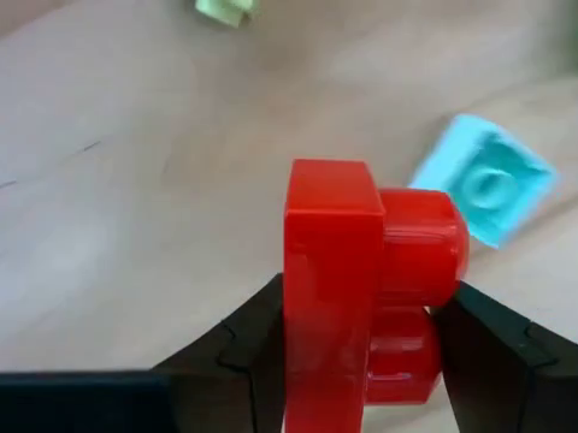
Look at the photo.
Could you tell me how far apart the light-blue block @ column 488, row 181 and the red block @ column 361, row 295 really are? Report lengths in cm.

About 7.3 cm.

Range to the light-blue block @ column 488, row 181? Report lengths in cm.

About 11.7 cm.

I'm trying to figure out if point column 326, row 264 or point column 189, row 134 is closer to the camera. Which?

Point column 326, row 264.

